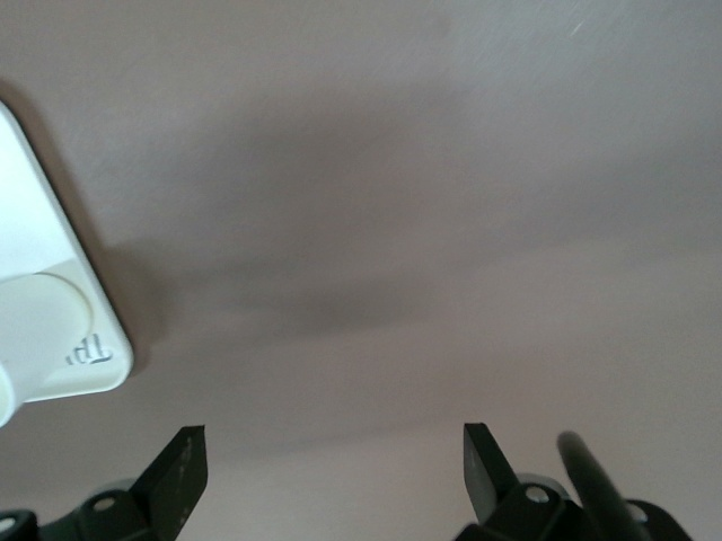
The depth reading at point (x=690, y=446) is 12.6 inches.
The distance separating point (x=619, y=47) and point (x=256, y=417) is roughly 13.2 inches.
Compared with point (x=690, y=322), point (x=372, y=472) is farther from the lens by 2.9 inches.
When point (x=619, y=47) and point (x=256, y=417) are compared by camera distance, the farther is point (x=256, y=417).
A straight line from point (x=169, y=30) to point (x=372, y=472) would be 13.3 inches long.
